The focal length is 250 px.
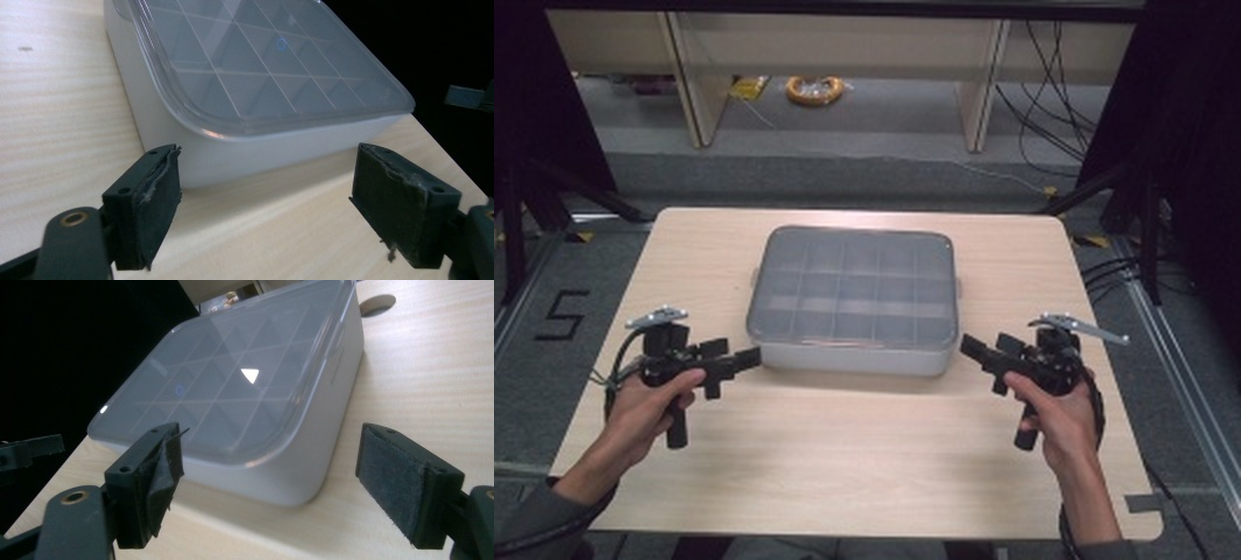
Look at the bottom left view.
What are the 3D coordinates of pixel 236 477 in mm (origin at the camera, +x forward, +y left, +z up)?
(194, 8, -44)

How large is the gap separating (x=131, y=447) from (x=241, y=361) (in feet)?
0.639

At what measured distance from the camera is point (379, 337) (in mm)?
300

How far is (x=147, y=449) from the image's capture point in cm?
7.9

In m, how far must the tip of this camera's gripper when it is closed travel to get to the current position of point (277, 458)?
0.054

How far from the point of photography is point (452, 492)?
0.063m

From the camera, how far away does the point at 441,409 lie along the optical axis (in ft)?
0.700

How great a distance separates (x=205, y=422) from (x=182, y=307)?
1.362 m

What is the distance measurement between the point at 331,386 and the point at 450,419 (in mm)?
99

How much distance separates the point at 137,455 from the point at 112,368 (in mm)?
1209

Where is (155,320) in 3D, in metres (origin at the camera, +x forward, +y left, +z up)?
(1.282, 0.460, 0.511)

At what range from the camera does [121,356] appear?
1151mm

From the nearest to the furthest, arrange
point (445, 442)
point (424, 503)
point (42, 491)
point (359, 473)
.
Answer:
point (424, 503), point (359, 473), point (445, 442), point (42, 491)

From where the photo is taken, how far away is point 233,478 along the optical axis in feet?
0.662

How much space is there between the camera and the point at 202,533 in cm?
24.9

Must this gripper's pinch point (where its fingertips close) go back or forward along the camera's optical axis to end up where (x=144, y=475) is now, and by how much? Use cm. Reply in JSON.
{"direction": "back", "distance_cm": 4.1}

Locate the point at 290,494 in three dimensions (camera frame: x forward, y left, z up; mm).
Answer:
(196, -35, -57)

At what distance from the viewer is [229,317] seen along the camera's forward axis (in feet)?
1.126

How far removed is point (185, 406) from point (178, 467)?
0.544 ft

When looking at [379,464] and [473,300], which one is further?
[473,300]

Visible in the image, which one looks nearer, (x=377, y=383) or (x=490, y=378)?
(x=490, y=378)

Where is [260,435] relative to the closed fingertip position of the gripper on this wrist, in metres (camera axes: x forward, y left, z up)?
(0.063, -0.001, -0.002)

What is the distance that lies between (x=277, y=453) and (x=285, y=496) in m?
0.056

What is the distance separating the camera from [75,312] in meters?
1.005

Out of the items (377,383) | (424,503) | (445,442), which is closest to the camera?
(424,503)

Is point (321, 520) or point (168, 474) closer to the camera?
point (168, 474)

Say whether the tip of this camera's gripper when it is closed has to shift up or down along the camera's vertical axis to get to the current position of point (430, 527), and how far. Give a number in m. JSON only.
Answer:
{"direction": "down", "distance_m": 0.020}
